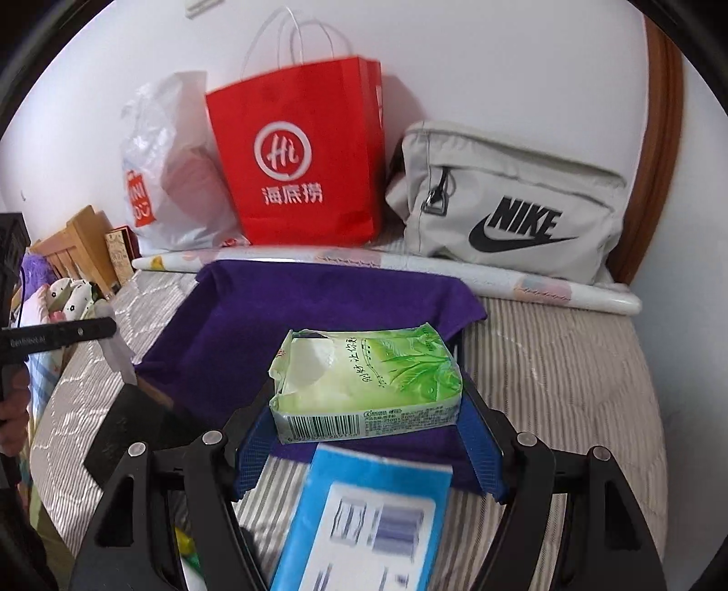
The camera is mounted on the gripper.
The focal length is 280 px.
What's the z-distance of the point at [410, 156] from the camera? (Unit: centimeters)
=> Roughly 31.7 cm.
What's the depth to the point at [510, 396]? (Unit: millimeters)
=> 238 mm.
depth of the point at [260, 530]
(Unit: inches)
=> It's roughly 6.4 in from the lens.
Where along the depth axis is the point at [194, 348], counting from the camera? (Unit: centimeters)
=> The camera is 29.0 cm from the point at [194, 348].
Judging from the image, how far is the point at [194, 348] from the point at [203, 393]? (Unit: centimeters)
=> Approximately 7.3 cm.
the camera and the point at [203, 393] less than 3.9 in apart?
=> No.
